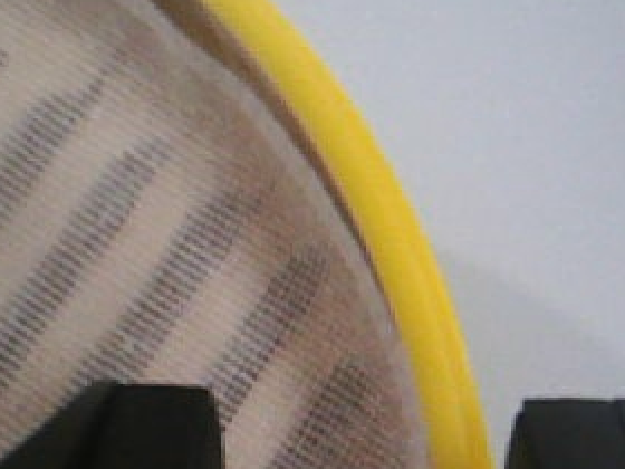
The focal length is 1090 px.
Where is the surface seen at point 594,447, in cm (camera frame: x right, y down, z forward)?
(2.8, 2.1, 10.7)

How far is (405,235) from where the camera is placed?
0.166 meters

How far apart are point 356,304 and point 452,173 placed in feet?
0.230

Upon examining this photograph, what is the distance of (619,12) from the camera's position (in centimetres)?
26.3

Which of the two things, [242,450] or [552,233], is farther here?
[552,233]

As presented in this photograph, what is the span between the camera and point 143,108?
214 millimetres

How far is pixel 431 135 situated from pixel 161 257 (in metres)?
0.081

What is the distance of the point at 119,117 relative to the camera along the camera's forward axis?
215mm

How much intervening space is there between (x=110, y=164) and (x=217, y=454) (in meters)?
0.108

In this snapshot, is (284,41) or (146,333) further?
(146,333)

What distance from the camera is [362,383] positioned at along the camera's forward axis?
19.7cm

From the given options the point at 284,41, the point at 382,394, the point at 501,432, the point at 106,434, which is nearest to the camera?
the point at 106,434

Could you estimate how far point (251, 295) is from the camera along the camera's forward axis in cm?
20.7

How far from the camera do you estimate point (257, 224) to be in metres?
0.208

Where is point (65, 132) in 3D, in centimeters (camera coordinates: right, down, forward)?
(-4.8, -2.0, 21.6)

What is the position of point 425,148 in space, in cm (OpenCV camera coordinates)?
(2.7, -2.1, 26.0)

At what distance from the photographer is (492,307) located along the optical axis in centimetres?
25.1

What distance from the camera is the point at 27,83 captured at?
21.7 cm

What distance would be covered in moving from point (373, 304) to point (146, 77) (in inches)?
2.50

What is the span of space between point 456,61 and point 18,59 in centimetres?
10.4

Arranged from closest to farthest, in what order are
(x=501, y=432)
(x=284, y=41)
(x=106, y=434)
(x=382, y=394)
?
(x=106, y=434)
(x=284, y=41)
(x=382, y=394)
(x=501, y=432)

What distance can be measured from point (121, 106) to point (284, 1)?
0.241ft
